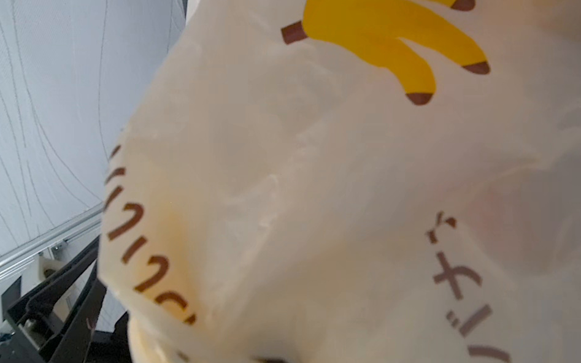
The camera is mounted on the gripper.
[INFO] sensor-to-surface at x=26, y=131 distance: 63.6 centimetres
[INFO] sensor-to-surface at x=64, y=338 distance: 25.6 centimetres
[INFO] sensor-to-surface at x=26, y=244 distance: 82.3 centimetres
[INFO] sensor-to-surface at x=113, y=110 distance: 72.3 centimetres
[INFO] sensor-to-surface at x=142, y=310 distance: 10.1 centimetres
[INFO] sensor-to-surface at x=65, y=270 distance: 26.9 centimetres
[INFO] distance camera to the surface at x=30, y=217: 78.1 centimetres
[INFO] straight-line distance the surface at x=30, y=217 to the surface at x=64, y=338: 64.1 centimetres
